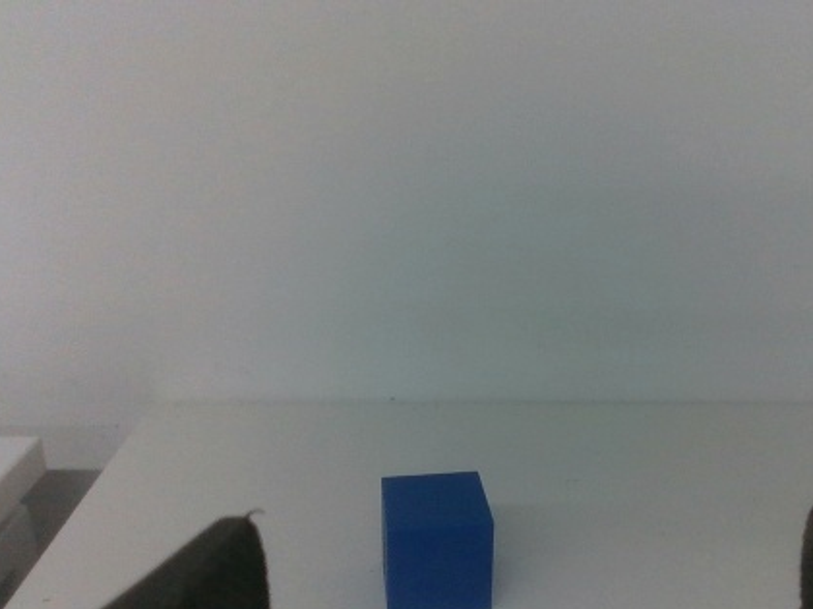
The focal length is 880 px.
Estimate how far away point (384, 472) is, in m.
0.556
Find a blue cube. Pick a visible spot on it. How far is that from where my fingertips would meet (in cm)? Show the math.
Where the fingertips would meet: at (533, 576), depth: about 11.9 cm
Blue cube: at (434, 503), depth: about 42.4 cm
Forward = object depth - fingertip depth = 42.4 - 11.9 = 30.5 cm
Right of the fingertips: about -3.8 cm
Down from the fingertips: about 4.4 cm
Distance = sqrt(forward^2 + right^2 + down^2) = sqrt(30.5^2 + (-3.8)^2 + 4.4^2) = 31.0 cm
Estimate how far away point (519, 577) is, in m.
0.461
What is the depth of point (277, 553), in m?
0.472
